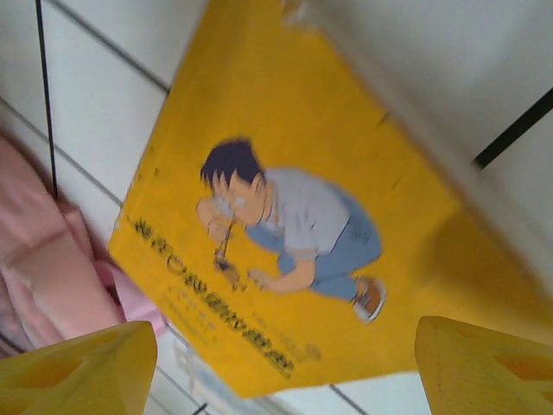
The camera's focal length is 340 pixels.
Forward distance along the approach axis, fingertips to the cover at [285, 225]?
A: 0.06 meters B: 0.09 meters
Answer:
A
